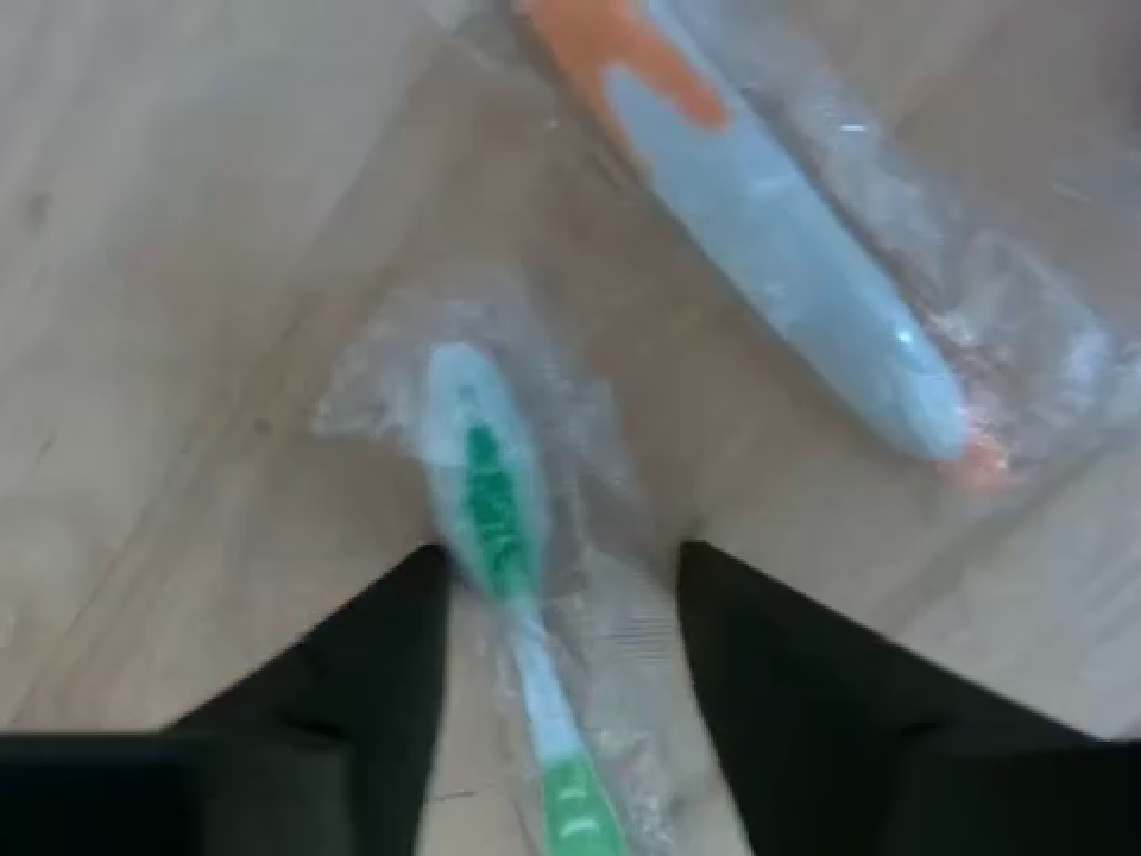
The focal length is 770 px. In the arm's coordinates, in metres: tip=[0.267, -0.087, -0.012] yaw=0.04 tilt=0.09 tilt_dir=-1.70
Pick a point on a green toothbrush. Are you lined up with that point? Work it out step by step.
Green toothbrush: pixel (486, 474)
Spot straight below the gripper: (559, 570)
Gap right in the picture ≈ -0.010 m
Gap up in the picture ≈ 0.016 m
Picture right, in the arm's axes = (cos(yaw), sin(yaw)) = (cos(0.04), sin(0.04)) = (0.999, 0.040)
Picture up, in the arm's axes = (-sin(yaw), cos(yaw)) = (-0.040, 0.999)
Move = gap right * picture right + gap up * picture up = -0.010 * (0.999, 0.040) + 0.016 * (-0.040, 0.999) = (-0.011, 0.016) m
New position = tip + move = (0.267, -0.087) + (-0.011, 0.016) = (0.256, -0.071) m
Length of the move = sqrt((-0.011)^2 + 0.016^2) = 0.019 m
Lined up (within 0.02 m)? 0.019 < 0.02, so yes
